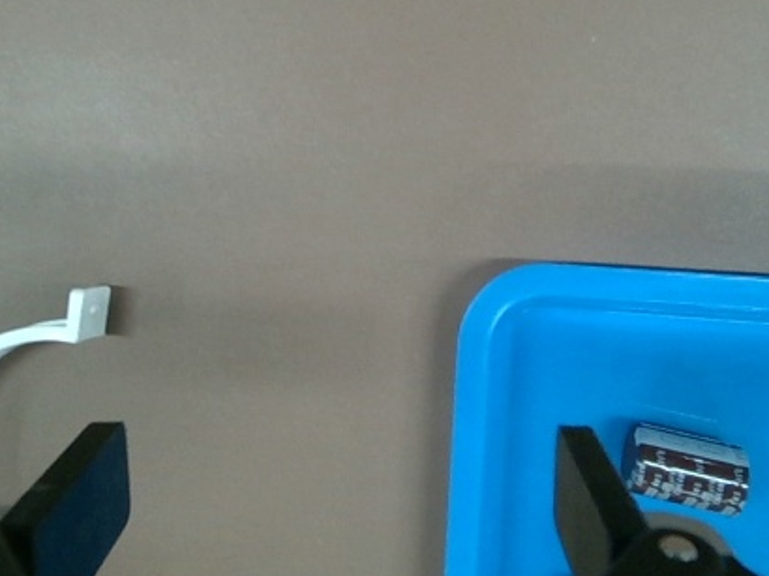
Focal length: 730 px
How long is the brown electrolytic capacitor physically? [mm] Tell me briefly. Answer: Roughly 50 mm.
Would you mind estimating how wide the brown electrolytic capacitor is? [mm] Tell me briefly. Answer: That'd be about 29 mm.
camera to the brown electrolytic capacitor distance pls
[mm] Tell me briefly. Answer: Roughly 303 mm from the viewpoint.
